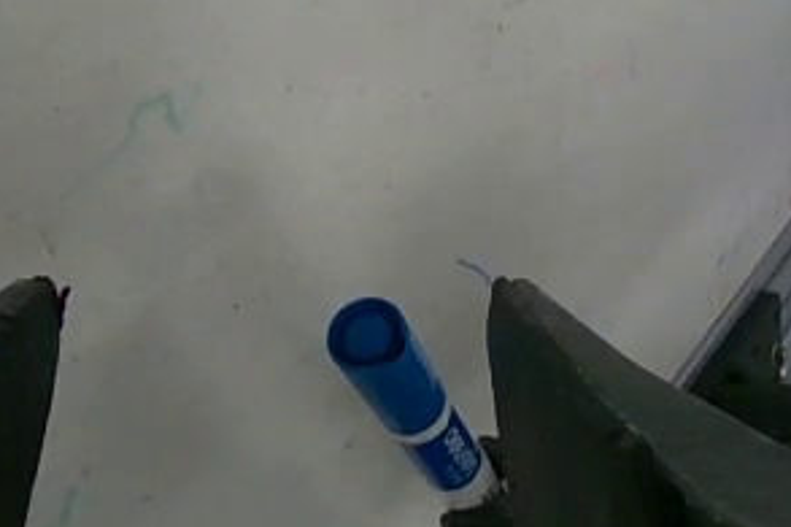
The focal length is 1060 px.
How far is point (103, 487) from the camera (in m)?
0.222
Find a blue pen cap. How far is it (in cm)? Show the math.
Pixel: (368, 339)
Endpoints: (357, 390), (416, 343)
Size in the image = sqrt((416 - 357)^2 + (390 - 343)^2) = 75 px
Actual size ≈ 1.4 cm
Depth = focal length * actual size / size in the image = 1060 * 1.4 / 75 = 19.8 cm
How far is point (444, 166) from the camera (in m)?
0.319
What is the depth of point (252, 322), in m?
0.255
